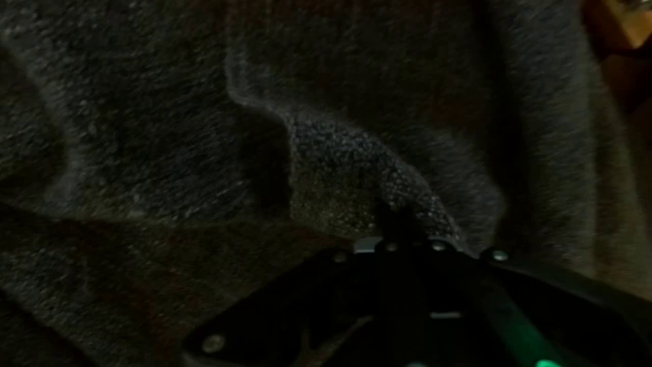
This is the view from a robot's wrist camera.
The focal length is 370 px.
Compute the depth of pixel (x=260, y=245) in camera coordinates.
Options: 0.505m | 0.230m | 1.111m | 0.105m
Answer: 0.230m
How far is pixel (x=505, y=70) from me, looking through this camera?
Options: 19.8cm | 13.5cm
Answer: 19.8cm
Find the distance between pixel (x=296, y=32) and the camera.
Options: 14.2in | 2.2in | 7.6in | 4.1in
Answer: 7.6in
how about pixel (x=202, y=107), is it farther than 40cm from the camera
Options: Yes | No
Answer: No
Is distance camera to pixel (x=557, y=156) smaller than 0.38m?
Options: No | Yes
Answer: Yes
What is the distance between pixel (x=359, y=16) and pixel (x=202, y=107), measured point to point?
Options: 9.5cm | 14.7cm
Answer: 9.5cm
